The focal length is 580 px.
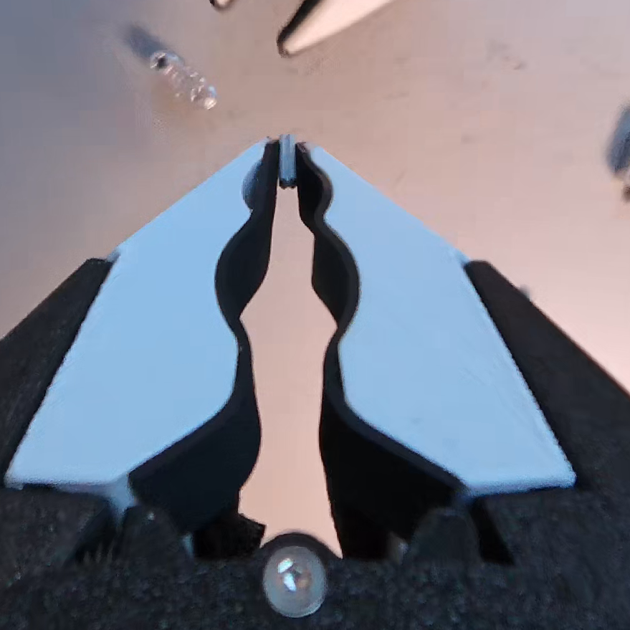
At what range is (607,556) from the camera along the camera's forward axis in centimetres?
6.4

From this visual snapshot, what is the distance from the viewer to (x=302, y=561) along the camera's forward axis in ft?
0.195

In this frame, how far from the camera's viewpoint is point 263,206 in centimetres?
11.3

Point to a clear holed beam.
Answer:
(183, 77)

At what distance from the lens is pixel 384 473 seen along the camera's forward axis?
0.243 feet

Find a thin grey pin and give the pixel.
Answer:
[286,160]

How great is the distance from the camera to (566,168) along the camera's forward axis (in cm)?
20.9

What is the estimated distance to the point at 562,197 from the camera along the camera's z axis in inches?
8.36

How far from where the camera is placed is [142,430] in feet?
0.237

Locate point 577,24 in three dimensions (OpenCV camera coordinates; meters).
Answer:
(0.094, -0.106, 0.194)

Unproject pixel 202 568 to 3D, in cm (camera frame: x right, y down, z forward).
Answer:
(-1.1, 2.2, 5.8)

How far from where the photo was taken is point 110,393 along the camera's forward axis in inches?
2.98
